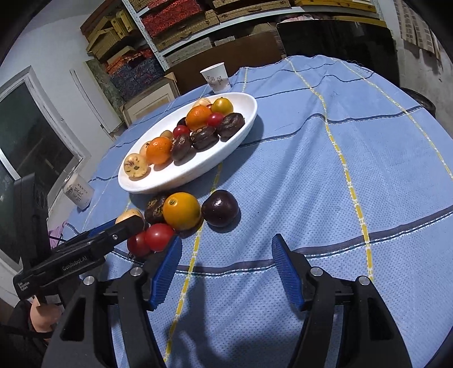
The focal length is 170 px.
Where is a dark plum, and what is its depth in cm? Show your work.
Location: (220, 208)
Edges: (207, 222), (234, 197)
Apparent size = √((234 - 207)² + (222 - 197)²) = 37 px
Real size ≈ 3.2 cm
Depth = focal length · real size / apparent size = 170 · 3.2 / 37 = 14.7 cm
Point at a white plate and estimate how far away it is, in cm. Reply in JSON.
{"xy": [158, 187], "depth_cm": 17.8}
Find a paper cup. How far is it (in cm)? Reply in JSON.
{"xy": [217, 76], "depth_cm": 40.0}
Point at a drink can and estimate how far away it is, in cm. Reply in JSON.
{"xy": [78, 191], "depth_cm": 30.6}
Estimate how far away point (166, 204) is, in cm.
15.5
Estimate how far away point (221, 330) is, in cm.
9.6
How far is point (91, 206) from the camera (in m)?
0.323
